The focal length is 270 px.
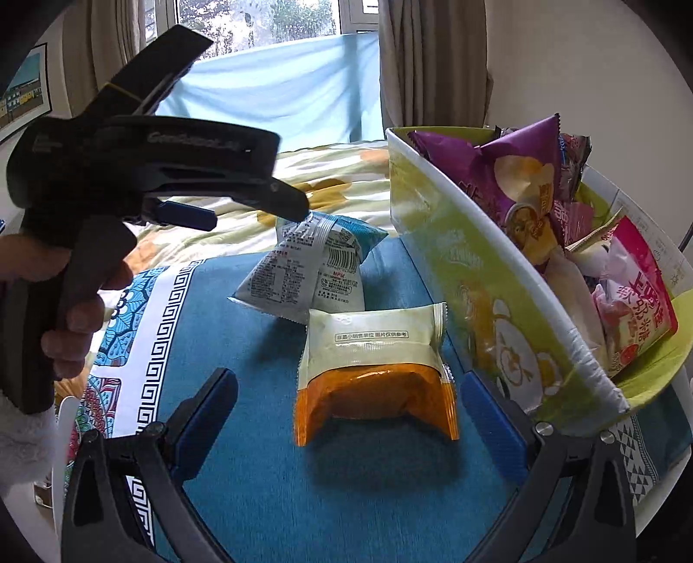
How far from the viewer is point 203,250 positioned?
1.988ft

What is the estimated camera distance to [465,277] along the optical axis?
5.97 inches

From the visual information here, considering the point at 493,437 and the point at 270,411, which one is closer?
the point at 493,437

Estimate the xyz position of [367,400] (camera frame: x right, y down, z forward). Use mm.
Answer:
(12, 59, 142)

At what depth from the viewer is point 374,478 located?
0.14 m

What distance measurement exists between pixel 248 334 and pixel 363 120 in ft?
4.55

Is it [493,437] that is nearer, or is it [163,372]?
[493,437]

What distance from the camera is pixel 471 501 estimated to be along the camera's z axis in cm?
12.1

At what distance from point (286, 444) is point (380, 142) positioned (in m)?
1.18

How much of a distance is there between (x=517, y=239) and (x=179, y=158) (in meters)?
0.18

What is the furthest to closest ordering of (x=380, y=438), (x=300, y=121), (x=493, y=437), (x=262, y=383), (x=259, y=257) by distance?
(x=300, y=121)
(x=259, y=257)
(x=262, y=383)
(x=380, y=438)
(x=493, y=437)

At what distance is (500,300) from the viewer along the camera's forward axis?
114mm

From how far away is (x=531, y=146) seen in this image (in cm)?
11.5

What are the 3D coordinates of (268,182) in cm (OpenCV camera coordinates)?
(-3.5, -5.0, 10.7)

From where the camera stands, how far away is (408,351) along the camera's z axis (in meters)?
0.14

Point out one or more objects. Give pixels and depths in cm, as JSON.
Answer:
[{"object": "teal patterned cloth", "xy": [269, 498], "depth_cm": 13.5}, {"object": "blue-and-white bag", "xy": [312, 273], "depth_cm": 20.3}, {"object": "green box", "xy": [477, 277], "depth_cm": 13.6}]

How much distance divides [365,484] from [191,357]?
185 millimetres

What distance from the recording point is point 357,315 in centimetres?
16.7
